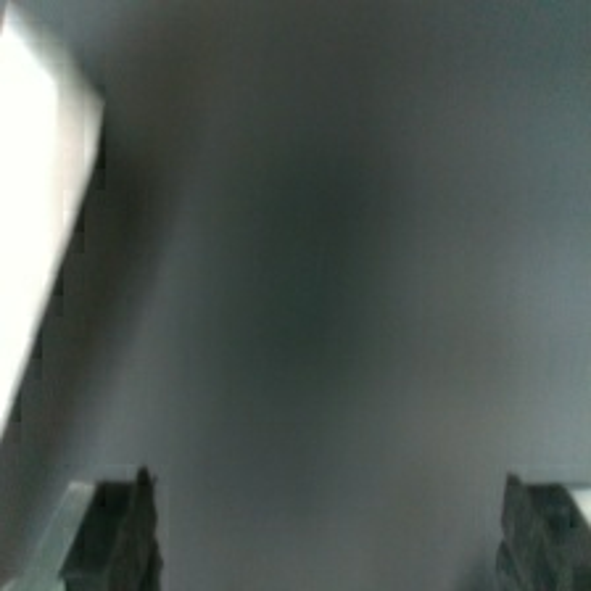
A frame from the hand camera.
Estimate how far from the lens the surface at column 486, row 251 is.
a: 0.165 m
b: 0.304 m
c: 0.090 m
a: 0.165 m
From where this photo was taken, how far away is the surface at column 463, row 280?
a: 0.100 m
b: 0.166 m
b: 0.166 m
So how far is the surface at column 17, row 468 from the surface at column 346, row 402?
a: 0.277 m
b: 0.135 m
b: 0.135 m
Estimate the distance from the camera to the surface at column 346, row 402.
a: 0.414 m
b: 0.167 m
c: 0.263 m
b: 0.167 m
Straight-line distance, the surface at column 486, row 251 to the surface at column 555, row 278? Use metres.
0.027 m
